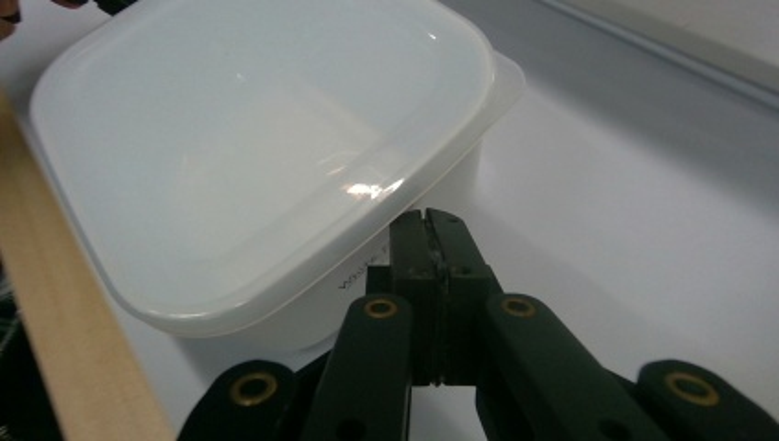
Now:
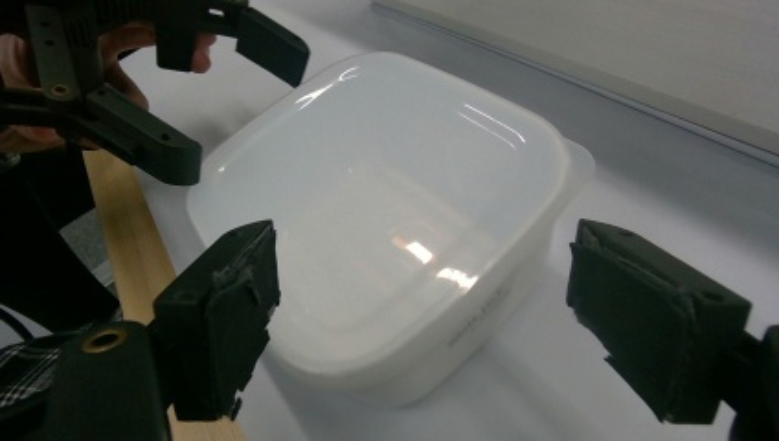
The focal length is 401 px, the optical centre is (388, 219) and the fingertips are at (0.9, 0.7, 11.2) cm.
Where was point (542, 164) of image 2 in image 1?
[466, 75]
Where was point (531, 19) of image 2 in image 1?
out of view
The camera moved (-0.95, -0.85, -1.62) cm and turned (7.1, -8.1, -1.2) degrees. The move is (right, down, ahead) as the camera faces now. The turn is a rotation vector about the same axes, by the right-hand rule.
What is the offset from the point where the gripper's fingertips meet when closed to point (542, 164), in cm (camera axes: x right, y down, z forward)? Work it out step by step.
Same point in image 1: (466, 75)
Lens distortion: small
Without the rotation = (466, 75) rotated by (-7.1, 8.1, 1.2) degrees = (526, 127)
Parallax in y = 127 − 164 = -37 px
Pixels from centre = 127 − 219 = -92 px
Depth = (focal length × move down − pixels from centre × move ahead) / parallax = (401 × (-0.85) − (-92) × (-1.62)) / (-37) = (-340.85 − 149.04) / (-37) = -489.89 / (-37) = 13.2 cm
Right of the camera = (x − centre x) × depth / focal length = (542 − 388) × 13.2 / 401 = 5.1 cm
Down from the camera = (y − centre y) × depth / focal length = (164 − 219) × 13.2 / 401 = -1.8 cm
From the fingertips = (right, down, depth) − fingertips = (5.1, -1.8, 13.2) − (0.9, 0.7, 11.2) = (4.2, -2.5, 2.0) cm
Between the fingers? no
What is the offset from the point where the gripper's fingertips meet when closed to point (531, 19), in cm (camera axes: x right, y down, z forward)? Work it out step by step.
Same point in image 1: out of view, so can't triangulate
Depth by eye ≈ 24.4 cm
Right of the camera ≈ 8.8 cm
Down from the camera ≈ -12.3 cm
From the fingertips = (right, down, depth) − fingertips = (8.8, -12.3, 24.4) − (0.9, 0.7, 11.2) = (7.9, -13.0, 13.2) cm
Between the fingers? no
